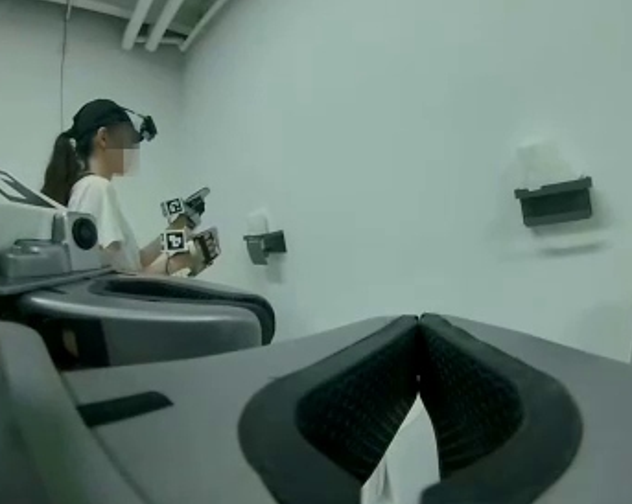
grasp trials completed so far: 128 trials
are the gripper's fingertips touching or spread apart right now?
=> touching at the tips
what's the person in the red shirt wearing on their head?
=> The shirt is white, not red, and they're wearing a dark cap with a device on the front.
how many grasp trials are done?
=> 128 trials
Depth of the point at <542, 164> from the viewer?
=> Depth: 466 millimetres.
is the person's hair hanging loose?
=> no, it's in a ponytail
